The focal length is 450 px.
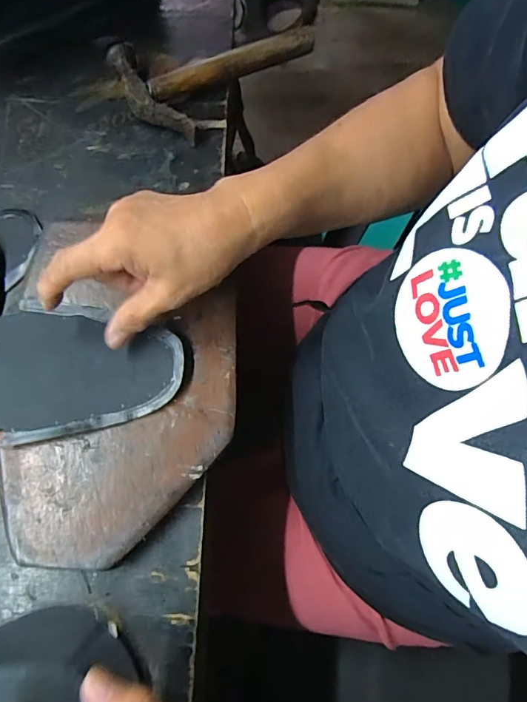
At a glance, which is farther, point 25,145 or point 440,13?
point 440,13

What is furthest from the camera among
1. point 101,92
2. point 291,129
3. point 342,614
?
point 291,129

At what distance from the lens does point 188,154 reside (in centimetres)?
43.4

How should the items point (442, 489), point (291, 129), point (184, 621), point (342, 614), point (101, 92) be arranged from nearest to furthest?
point (442, 489) → point (184, 621) → point (342, 614) → point (101, 92) → point (291, 129)

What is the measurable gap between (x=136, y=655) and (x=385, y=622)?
229 mm

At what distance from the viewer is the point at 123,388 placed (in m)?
0.329

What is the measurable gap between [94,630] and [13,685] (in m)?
0.097

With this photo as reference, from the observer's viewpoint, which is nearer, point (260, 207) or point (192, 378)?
point (260, 207)

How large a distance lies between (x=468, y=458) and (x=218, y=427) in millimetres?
169

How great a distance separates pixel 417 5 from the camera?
1.466 metres

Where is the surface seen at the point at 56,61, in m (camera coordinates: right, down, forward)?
(-0.206, -0.279, 0.468)

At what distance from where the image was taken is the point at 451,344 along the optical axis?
0.236m

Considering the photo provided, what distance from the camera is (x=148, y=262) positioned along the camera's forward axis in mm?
286

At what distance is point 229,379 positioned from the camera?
0.338m

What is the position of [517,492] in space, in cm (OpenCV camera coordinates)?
(10.4, 6.1, 19.1)

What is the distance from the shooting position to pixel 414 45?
1.404 meters

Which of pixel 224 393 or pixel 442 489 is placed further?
pixel 224 393

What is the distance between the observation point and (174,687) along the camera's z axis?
0.273 meters

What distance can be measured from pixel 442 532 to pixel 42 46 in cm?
53.9

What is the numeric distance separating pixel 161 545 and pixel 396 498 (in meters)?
0.169

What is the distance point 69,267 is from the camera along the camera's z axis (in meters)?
0.287

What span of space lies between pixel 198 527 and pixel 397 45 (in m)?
1.521

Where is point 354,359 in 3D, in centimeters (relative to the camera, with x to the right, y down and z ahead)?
(5.8, 0.9, 30.2)
